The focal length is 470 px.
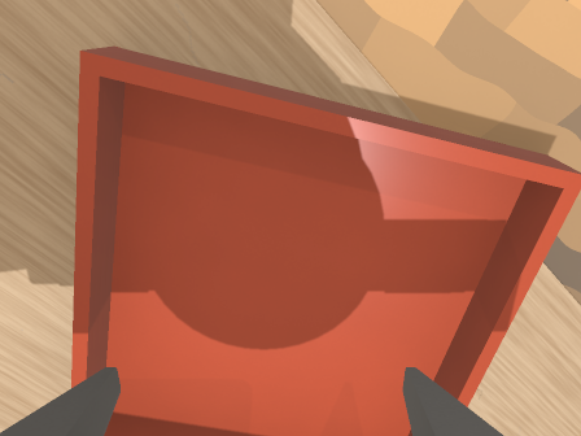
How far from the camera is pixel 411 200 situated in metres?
0.14

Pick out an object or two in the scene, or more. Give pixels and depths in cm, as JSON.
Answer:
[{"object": "tray", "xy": [289, 265], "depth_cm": 14.8}]

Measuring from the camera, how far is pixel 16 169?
0.14 meters

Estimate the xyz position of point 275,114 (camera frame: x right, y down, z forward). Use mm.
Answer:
(-3, -24, 113)

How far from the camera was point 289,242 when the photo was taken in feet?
0.48

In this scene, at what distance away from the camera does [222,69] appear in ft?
0.42

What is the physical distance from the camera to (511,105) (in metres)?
0.13

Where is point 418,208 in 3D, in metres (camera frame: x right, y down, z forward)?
(0.039, -0.003, 0.140)

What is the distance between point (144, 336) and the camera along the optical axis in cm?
15.9

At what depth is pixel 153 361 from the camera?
16.3 centimetres

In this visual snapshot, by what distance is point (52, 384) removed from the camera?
6.74 inches
